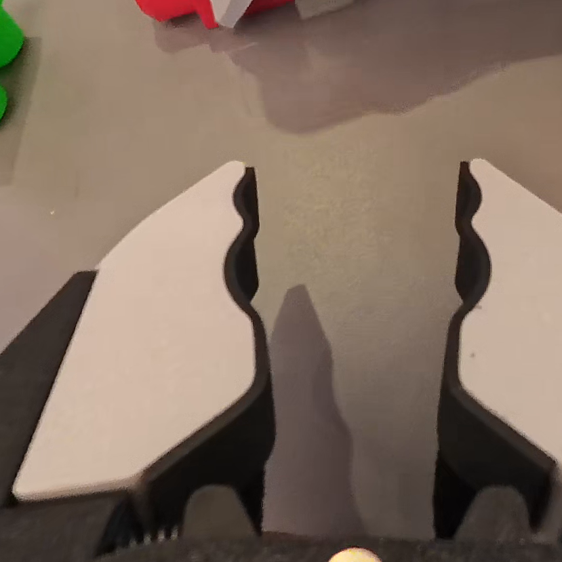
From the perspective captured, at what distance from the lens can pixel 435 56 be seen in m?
0.189

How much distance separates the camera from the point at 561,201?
0.532 ft

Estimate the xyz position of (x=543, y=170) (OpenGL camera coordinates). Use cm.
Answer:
(8.8, 3.7, -16.7)

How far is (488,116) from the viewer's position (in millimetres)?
177

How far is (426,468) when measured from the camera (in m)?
0.151

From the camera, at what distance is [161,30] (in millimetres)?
223

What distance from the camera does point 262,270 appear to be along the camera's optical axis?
180mm

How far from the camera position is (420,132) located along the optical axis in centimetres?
18.1

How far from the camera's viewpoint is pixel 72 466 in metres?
0.070

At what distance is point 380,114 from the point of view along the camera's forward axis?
18.7cm
